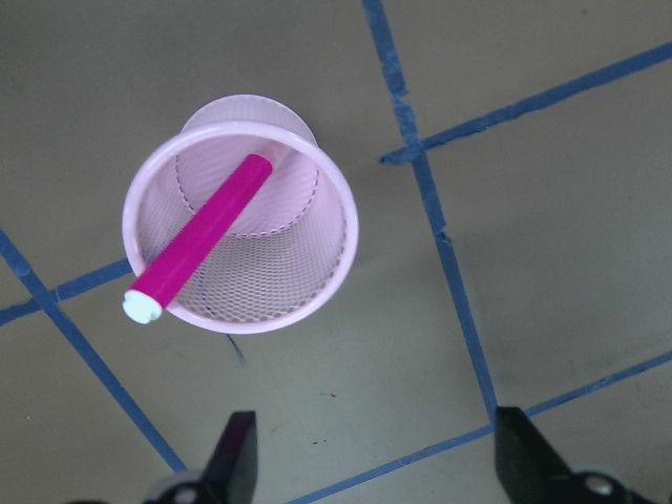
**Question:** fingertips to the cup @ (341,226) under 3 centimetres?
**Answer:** no

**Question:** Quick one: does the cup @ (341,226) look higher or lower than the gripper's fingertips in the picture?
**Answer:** higher

